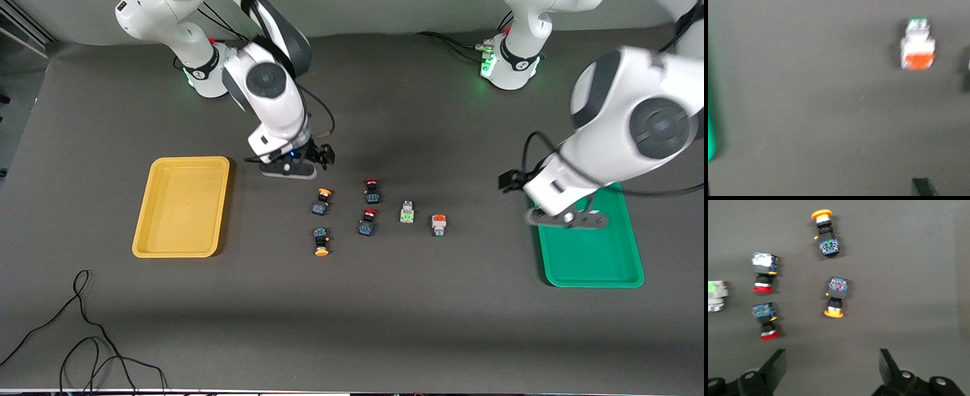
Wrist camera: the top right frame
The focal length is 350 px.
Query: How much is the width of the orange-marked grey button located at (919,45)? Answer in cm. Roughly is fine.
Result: 4 cm
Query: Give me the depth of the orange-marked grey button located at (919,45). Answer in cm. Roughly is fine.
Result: 44 cm
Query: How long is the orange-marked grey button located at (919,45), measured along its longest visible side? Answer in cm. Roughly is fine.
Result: 7 cm
